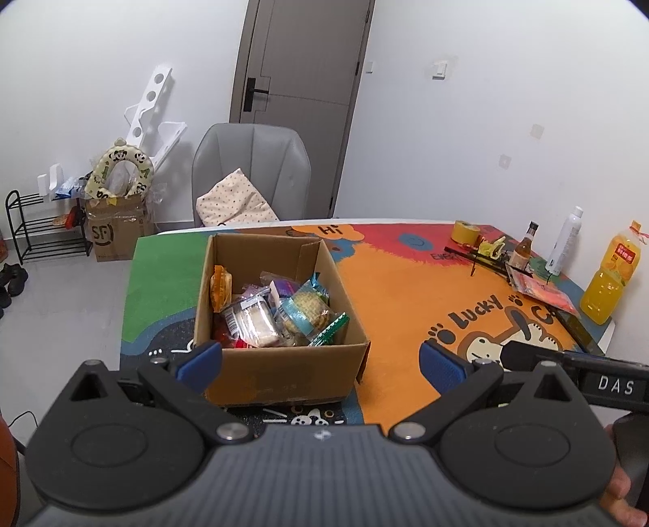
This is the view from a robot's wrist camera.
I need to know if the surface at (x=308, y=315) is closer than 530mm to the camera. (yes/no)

yes

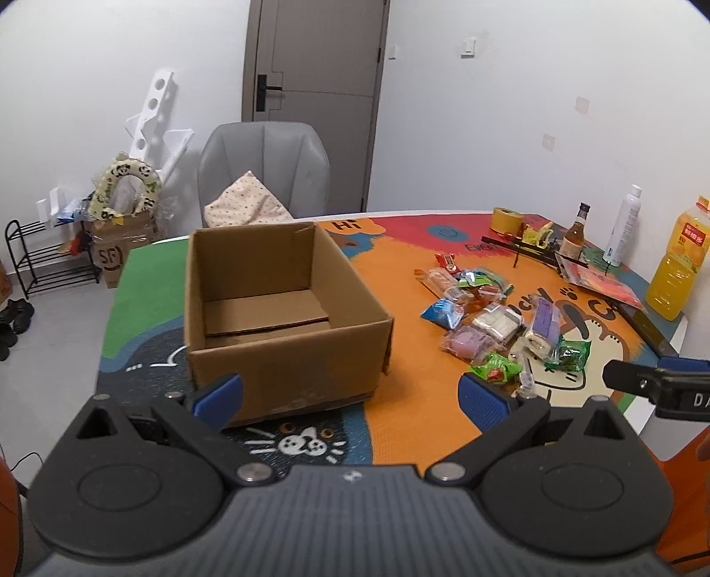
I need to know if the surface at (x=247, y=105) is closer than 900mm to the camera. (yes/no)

no

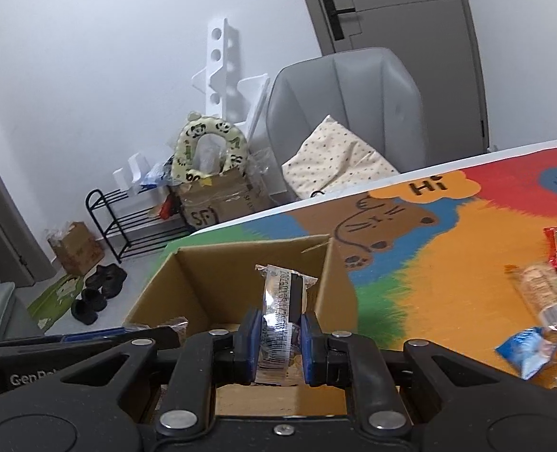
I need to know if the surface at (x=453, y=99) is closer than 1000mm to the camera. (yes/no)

no

